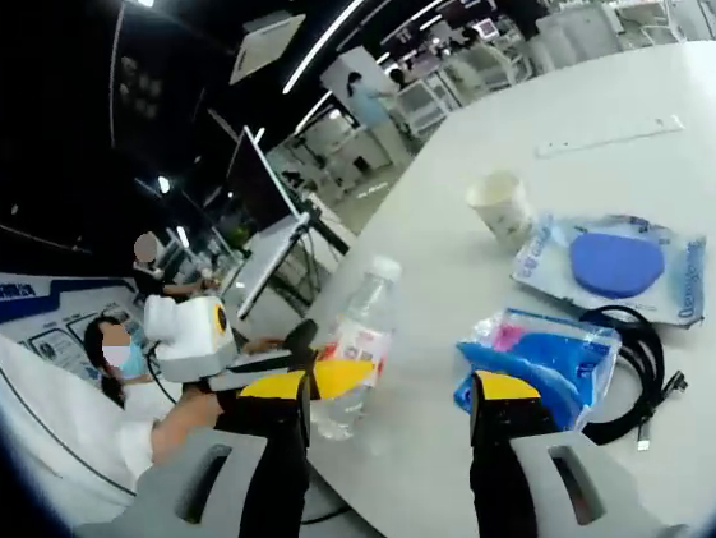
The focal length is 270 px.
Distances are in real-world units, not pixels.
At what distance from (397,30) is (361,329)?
12.271 feet

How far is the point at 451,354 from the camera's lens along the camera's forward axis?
0.272m

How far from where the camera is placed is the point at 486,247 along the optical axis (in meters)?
0.338

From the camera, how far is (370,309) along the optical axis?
0.232m

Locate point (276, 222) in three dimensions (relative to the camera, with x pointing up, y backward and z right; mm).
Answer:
(115, -663, -210)

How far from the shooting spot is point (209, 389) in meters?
0.186

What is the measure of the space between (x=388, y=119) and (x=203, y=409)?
373.0 centimetres

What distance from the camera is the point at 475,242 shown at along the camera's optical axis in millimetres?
363

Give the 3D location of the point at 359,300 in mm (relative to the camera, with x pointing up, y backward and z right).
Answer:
(-28, -238, 1)

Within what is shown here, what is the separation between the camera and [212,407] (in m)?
0.176

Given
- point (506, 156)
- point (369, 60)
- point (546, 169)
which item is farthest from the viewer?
point (369, 60)

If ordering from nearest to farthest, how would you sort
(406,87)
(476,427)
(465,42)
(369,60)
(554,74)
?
1. (476,427)
2. (554,74)
3. (465,42)
4. (406,87)
5. (369,60)

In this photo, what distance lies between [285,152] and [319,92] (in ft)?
4.396

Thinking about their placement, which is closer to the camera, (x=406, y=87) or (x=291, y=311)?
(x=291, y=311)

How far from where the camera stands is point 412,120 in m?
2.713

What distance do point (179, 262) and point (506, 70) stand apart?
16.794ft

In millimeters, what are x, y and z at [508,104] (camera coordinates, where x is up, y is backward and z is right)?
(507, -623, 455)

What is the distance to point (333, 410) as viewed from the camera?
8.80 inches

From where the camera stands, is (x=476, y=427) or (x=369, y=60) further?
(x=369, y=60)

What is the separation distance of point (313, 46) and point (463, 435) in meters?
5.051

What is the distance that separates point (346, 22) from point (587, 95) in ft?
16.117

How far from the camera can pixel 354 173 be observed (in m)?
4.639

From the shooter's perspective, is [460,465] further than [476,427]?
Yes
